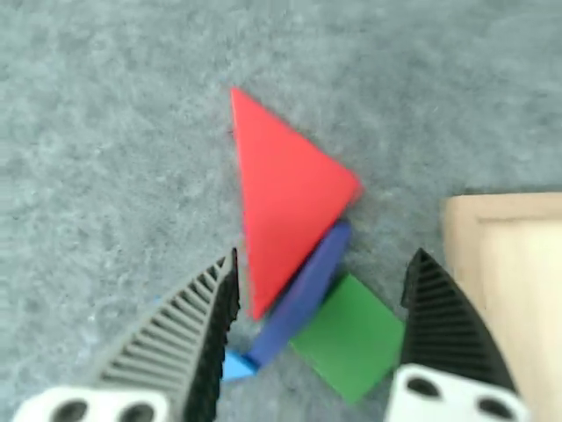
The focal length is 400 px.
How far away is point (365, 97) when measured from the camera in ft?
0.57

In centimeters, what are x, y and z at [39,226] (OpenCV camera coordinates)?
(-10.0, 0.6, 16.5)

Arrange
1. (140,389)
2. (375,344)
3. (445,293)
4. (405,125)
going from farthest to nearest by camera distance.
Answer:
1. (405,125)
2. (375,344)
3. (445,293)
4. (140,389)

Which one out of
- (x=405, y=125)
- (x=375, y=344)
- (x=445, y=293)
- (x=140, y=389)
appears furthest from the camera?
(x=405, y=125)

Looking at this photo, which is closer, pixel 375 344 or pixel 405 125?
pixel 375 344

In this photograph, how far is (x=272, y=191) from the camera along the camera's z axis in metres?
0.16

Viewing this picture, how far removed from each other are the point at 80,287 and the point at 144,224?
36 mm

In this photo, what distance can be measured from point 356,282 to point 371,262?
0.01 metres

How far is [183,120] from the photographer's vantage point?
6.74 inches

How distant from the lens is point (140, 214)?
0.545 feet

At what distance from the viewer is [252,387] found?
0.16 m

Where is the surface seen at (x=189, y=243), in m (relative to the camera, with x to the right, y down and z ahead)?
(-0.038, 0.012, 0.165)

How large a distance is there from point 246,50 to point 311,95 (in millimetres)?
35

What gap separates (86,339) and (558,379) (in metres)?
0.19

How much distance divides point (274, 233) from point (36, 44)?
135 millimetres

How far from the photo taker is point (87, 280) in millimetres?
162

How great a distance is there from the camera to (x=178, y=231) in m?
0.17

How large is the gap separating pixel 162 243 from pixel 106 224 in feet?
0.08

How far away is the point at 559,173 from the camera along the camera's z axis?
16.9 centimetres

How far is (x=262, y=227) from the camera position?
0.16 metres

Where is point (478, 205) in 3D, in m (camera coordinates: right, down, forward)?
(0.078, -0.003, 0.157)

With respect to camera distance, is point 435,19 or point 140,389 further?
point 435,19
